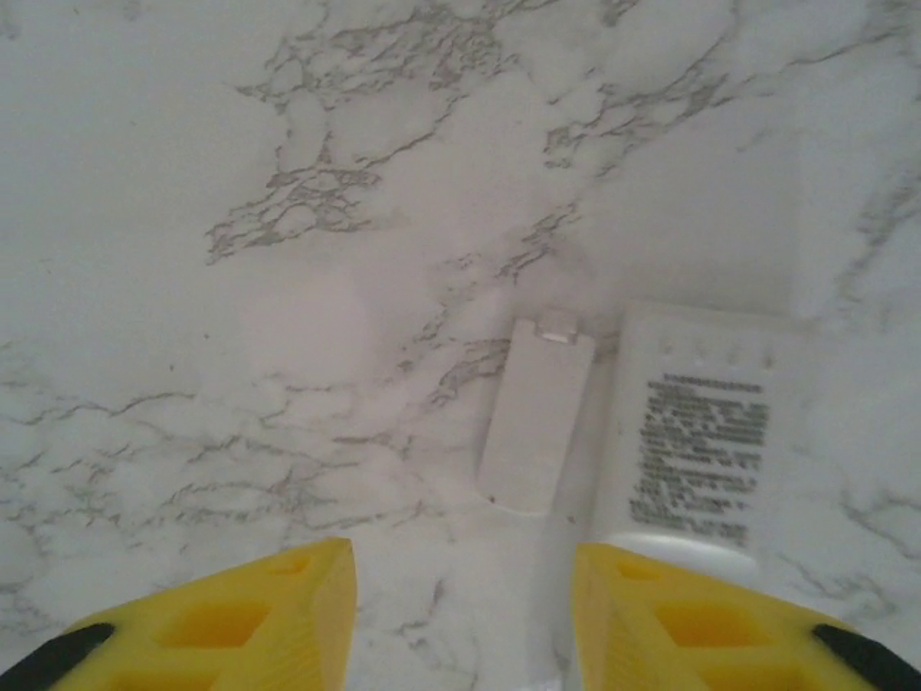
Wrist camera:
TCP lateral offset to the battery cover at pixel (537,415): 2.3 cm right
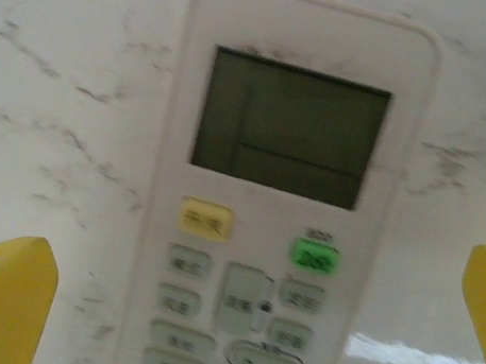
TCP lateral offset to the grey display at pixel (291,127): 0.6 cm right
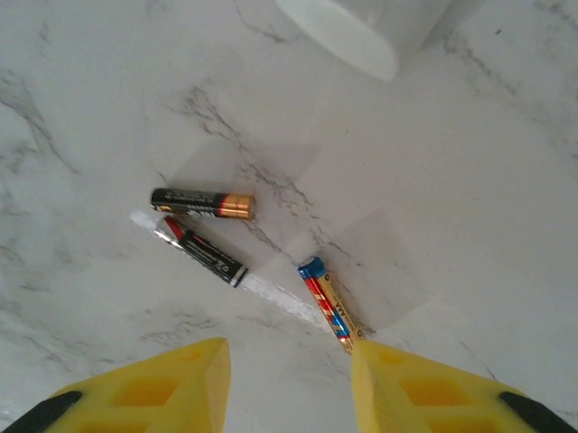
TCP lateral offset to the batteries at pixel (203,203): 3.5 cm left
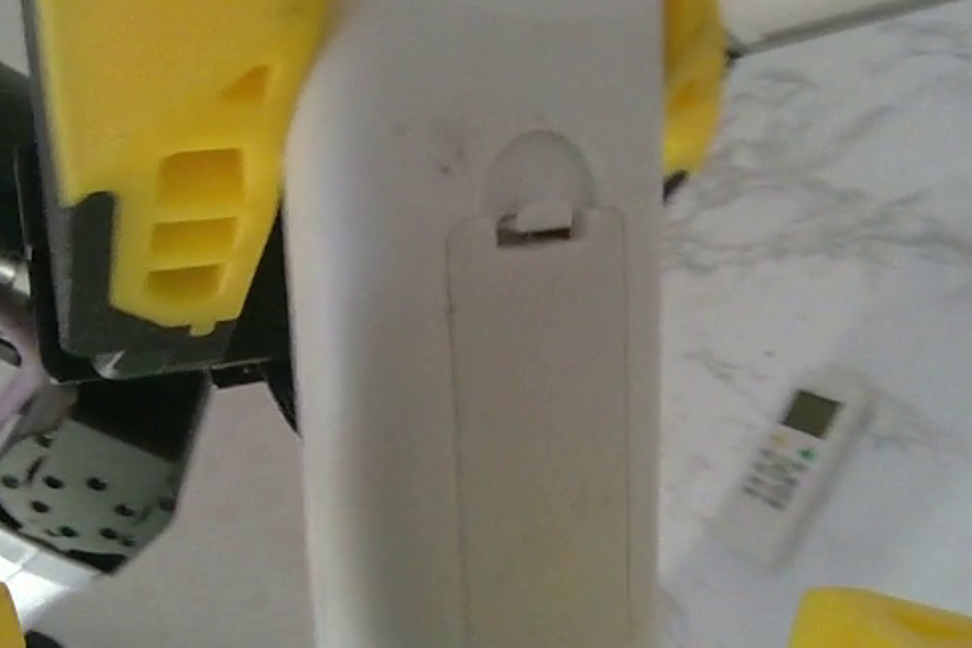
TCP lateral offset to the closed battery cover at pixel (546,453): 1.7 cm right
